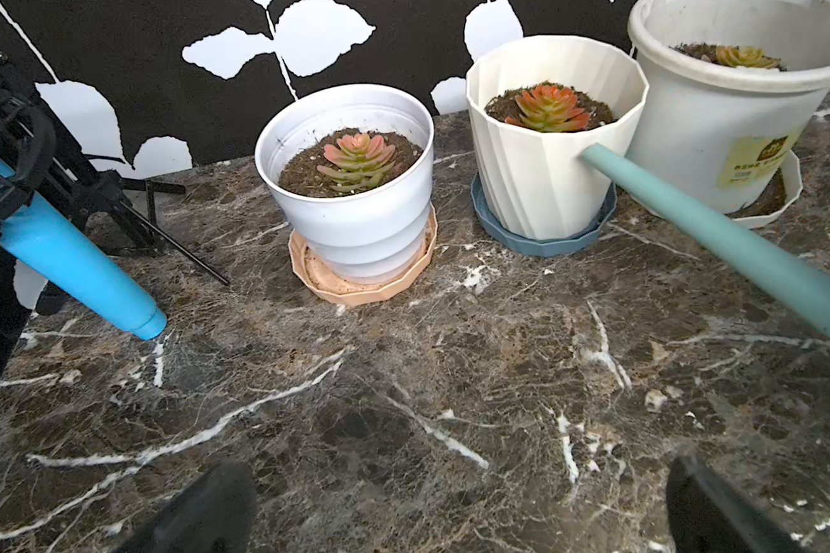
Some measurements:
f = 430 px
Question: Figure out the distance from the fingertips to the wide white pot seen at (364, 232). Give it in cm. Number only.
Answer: 22.1

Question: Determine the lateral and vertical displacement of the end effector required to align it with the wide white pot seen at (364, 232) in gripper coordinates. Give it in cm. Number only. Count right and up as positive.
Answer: [-6.5, -4.4]

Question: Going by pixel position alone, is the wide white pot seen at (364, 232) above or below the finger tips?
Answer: above

